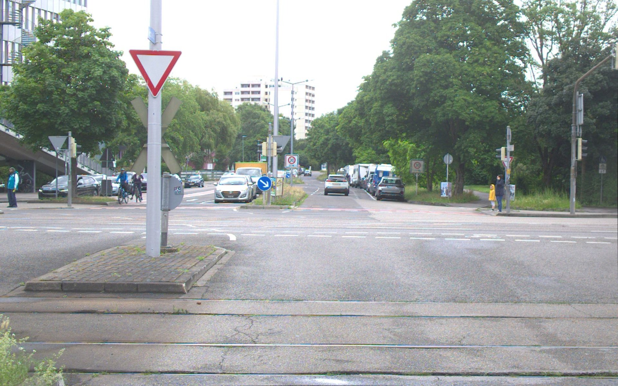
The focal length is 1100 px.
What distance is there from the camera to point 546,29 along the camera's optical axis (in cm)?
6991

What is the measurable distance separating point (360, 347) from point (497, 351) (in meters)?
1.22

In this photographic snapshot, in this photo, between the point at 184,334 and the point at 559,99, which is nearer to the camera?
the point at 184,334

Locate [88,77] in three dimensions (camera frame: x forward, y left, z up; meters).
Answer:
(50.65, 10.04, 5.08)

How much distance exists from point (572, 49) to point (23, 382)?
208 feet

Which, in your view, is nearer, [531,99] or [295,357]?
[295,357]

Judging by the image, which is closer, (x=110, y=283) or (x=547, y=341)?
(x=547, y=341)

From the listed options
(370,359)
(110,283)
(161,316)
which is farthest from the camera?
(110,283)

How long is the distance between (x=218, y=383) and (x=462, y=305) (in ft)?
18.8

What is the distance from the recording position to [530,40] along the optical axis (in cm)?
6565

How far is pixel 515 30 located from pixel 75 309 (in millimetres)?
57011

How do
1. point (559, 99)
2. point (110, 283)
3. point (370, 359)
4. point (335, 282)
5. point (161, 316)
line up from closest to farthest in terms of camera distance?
point (370, 359) < point (161, 316) < point (110, 283) < point (335, 282) < point (559, 99)

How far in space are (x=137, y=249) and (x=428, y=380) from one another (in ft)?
35.8

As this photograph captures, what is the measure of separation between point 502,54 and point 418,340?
5634cm

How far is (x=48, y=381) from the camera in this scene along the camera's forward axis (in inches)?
274

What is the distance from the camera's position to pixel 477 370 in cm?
870

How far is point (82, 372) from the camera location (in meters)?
8.32

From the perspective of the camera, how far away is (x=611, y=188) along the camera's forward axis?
204 feet

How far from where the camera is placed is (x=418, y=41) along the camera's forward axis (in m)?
66.2

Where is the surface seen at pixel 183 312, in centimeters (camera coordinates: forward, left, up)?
(1181, 132, -131)

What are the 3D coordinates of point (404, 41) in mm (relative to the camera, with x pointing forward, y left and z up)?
(68336, -6045, 9081)

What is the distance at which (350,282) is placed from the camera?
48.4ft

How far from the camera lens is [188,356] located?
9.12 m
